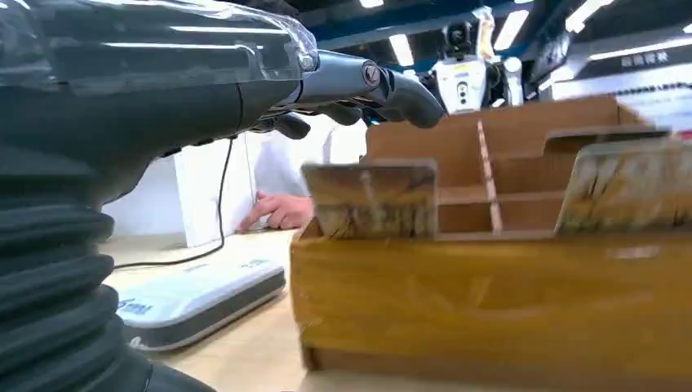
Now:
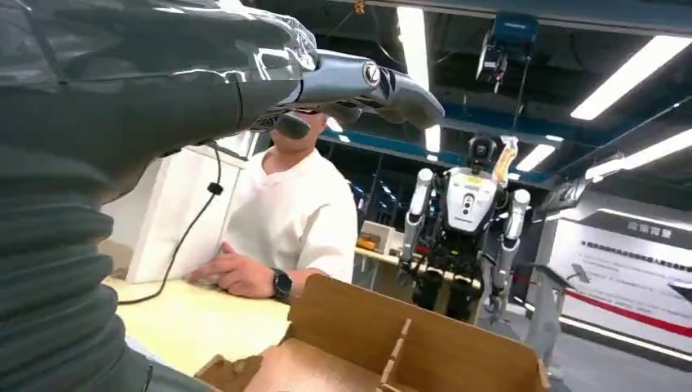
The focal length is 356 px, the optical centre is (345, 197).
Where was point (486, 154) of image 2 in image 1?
[464, 37]
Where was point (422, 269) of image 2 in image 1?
hidden
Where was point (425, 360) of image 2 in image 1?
[509, 155]
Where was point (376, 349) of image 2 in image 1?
[459, 167]
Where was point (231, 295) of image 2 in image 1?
[283, 230]
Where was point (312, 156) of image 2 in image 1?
hidden
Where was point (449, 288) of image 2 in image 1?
hidden
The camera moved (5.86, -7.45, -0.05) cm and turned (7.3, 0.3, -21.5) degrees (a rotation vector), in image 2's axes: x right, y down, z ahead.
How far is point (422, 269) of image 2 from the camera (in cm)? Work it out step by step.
In image 1: hidden, so can't triangulate
Estimated depth: about 171.7 cm
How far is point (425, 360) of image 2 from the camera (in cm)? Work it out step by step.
In image 1: (509, 155)
Lens distortion: small
Without the rotation = (509, 155) rotated by (-7.3, -0.3, 21.5) degrees = (503, 262)
Disparity in y = 262 - 360 = -98 px
Pixels from centre = 262 - 197 = 65 px
Depth = (focal length * move down - pixels from centre * move ahead) / disparity = (356 * (-7.45) - 65 * (-0.05)) / (-98) = (-2652.2 - (-3.25)) / (-98) = -2648.95 / (-98) = 27.0 cm
